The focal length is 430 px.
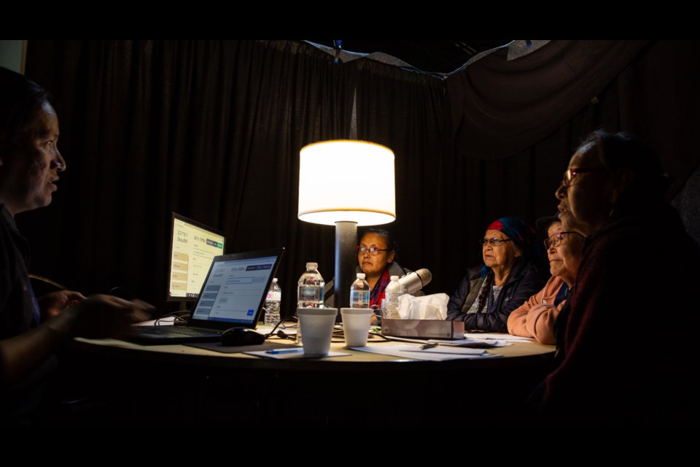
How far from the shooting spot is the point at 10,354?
2.77ft

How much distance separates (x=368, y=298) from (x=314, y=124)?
137 centimetres

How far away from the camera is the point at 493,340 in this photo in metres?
1.46

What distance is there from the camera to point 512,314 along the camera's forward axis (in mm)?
1847

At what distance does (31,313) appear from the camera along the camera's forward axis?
3.42 ft

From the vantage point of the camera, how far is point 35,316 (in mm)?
1169

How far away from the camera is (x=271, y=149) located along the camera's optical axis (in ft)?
10.2

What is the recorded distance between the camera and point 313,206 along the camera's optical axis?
6.31 feet

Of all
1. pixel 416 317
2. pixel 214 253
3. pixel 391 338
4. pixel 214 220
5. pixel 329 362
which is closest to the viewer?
pixel 329 362

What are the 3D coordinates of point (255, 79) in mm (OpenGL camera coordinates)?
(-665, 1086, -3057)

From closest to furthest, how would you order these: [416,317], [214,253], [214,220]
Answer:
[416,317] → [214,253] → [214,220]

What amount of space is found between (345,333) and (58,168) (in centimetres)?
97

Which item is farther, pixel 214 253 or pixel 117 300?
pixel 214 253

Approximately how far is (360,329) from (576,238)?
1052mm

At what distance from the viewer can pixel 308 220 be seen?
2.14m

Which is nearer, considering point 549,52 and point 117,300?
point 117,300

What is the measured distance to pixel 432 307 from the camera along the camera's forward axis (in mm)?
1755

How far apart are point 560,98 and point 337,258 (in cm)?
174

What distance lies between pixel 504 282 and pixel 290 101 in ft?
6.50

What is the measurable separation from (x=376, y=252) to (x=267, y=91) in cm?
143

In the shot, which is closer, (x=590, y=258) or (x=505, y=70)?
(x=590, y=258)

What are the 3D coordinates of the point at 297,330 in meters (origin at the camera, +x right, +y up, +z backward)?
(-0.17, -0.32, -1.45)

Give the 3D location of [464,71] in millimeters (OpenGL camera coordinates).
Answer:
(895, 1273, -3406)
